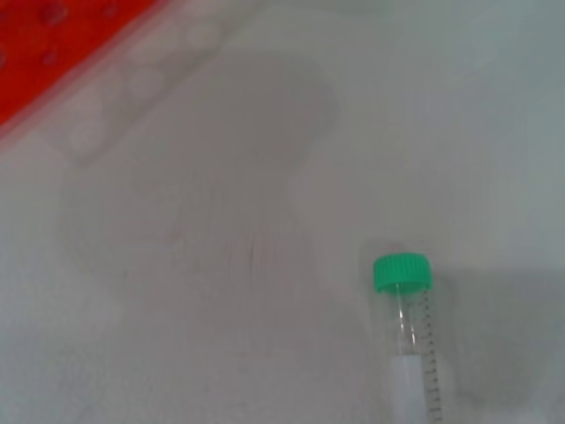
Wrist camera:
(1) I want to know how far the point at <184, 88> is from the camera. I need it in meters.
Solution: About 0.269 m
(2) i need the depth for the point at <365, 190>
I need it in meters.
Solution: About 0.250 m
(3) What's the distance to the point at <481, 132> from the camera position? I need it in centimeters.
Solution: About 26.5 cm
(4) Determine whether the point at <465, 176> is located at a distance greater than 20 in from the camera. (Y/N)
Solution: N
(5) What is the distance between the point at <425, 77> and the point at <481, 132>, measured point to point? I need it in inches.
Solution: About 1.6 in
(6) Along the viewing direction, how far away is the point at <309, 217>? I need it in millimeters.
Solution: About 244 mm
